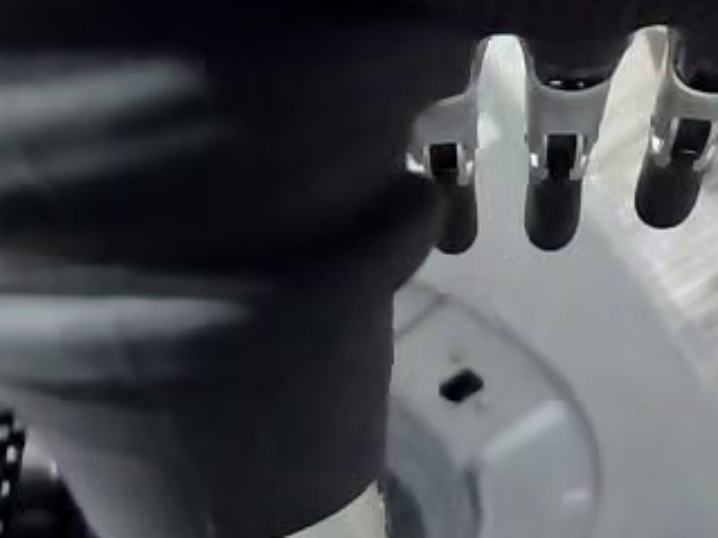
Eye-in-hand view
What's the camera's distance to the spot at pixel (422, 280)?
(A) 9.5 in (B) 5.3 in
A
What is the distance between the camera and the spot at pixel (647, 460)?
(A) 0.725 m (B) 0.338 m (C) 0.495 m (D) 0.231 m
B
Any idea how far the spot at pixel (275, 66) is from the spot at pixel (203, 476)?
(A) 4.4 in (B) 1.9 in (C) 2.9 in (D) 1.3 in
D
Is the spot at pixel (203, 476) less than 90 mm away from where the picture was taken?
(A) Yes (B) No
A
